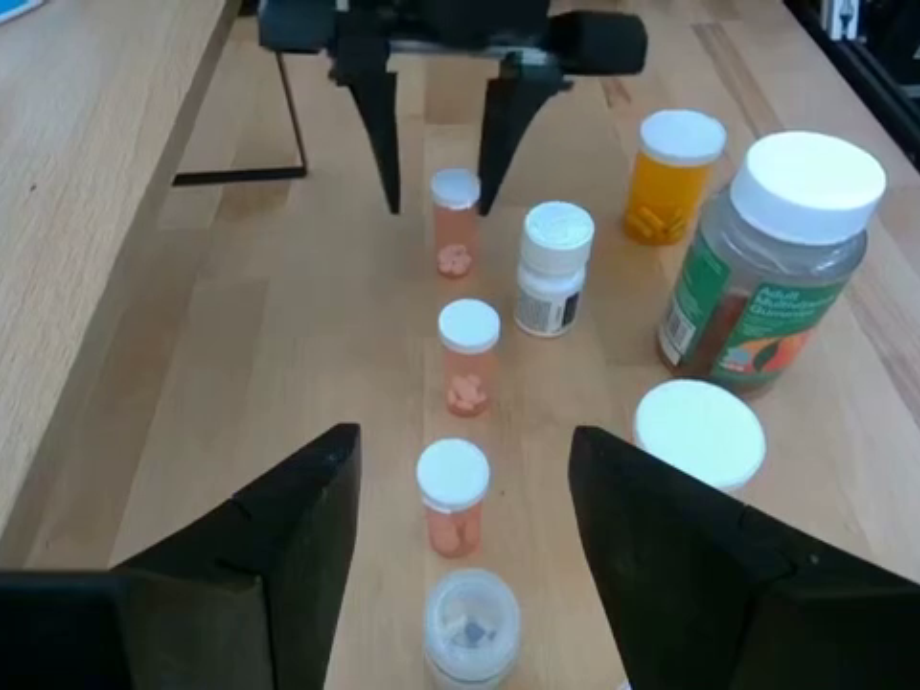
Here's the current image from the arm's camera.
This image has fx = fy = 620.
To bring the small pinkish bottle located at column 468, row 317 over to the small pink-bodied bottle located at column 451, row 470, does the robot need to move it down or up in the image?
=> down
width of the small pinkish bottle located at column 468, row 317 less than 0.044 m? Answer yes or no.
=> Yes.
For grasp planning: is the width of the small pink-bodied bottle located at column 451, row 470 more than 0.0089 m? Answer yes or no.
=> Yes.
